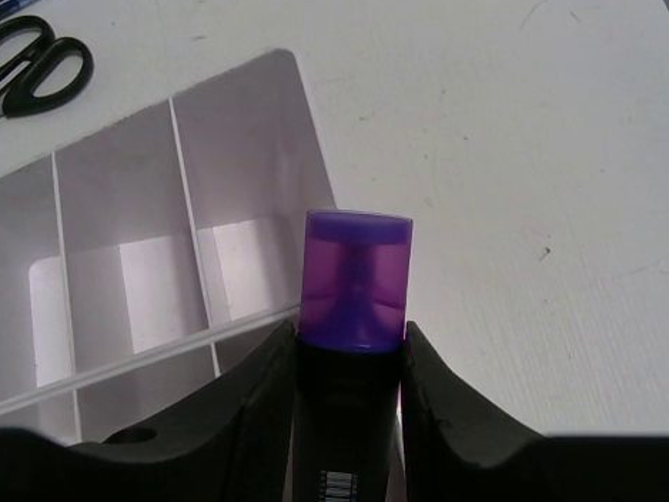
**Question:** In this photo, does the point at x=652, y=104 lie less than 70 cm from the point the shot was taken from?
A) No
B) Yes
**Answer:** B

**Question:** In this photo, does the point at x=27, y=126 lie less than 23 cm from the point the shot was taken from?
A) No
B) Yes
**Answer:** A

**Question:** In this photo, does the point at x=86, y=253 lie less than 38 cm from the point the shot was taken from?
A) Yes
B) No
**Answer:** A

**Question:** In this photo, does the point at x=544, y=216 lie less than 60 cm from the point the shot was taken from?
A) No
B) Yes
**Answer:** B

